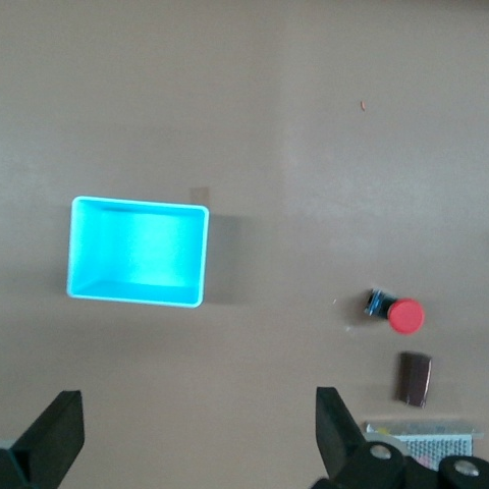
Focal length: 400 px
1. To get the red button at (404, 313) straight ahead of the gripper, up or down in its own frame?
Down
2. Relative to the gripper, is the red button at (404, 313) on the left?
No
